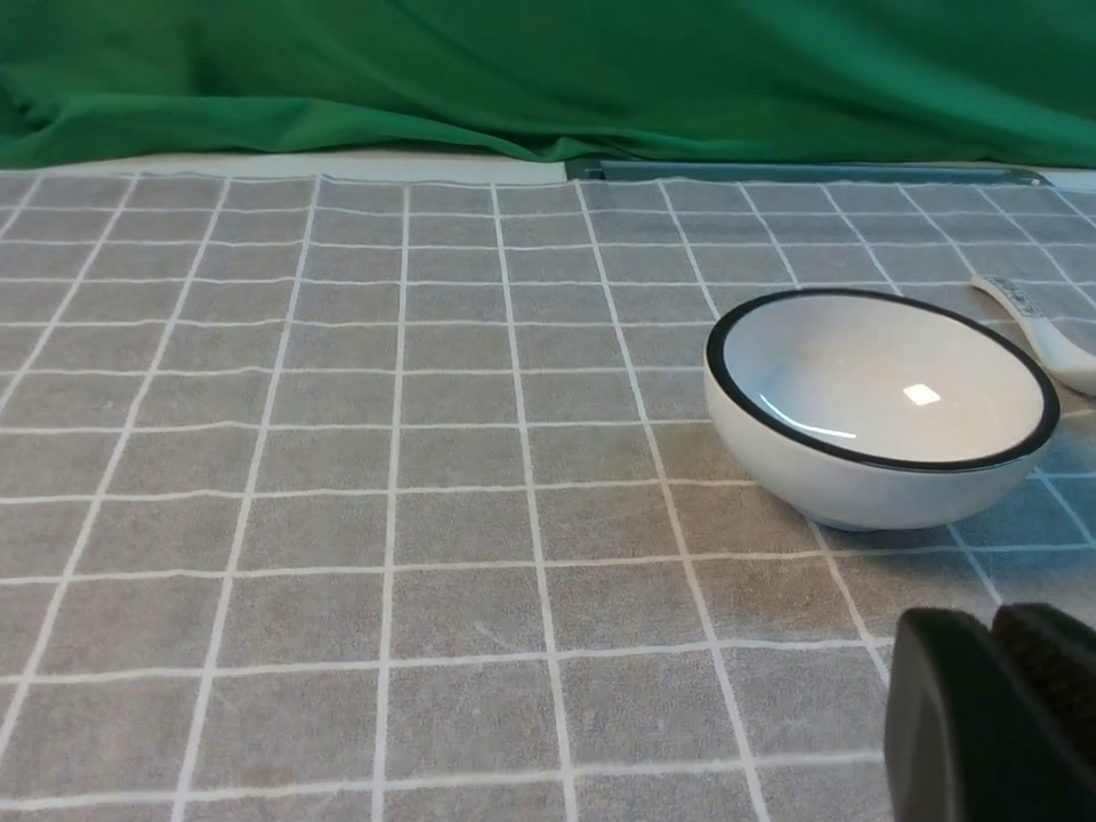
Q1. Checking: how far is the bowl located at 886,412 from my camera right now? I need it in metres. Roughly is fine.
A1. Looks like 0.37 metres.

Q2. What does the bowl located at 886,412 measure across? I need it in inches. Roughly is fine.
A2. I'd estimate 4 inches.

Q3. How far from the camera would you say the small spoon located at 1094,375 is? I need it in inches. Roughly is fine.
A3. That's 17 inches.

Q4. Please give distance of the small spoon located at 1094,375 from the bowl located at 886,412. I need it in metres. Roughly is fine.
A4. Best guess: 0.12 metres.

